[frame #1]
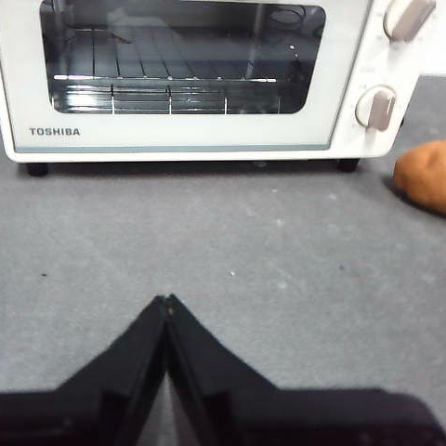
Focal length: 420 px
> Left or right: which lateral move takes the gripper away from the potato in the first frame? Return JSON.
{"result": "left"}
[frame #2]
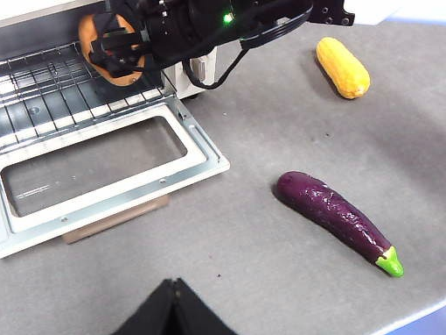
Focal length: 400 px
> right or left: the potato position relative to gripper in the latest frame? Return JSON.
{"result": "left"}
